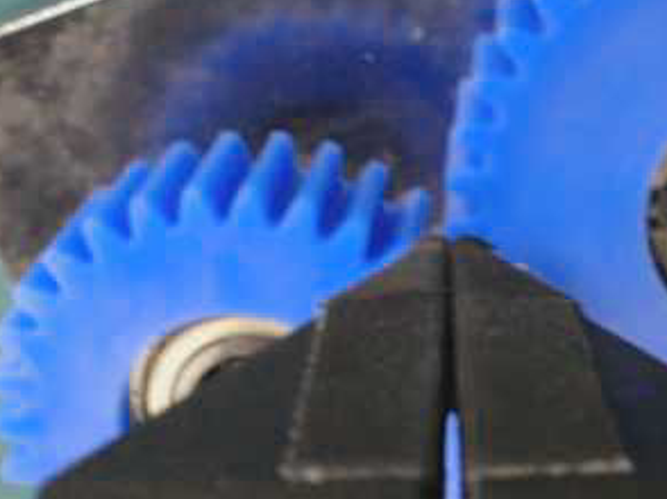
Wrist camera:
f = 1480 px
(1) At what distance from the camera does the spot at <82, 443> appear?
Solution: The depth is 19 cm.
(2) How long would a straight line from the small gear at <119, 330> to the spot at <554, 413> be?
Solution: roughly 9 cm
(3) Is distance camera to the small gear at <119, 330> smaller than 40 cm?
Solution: yes
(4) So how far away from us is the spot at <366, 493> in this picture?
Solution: Approximately 9 cm.
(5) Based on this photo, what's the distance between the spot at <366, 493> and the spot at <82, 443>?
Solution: The distance is about 11 cm.
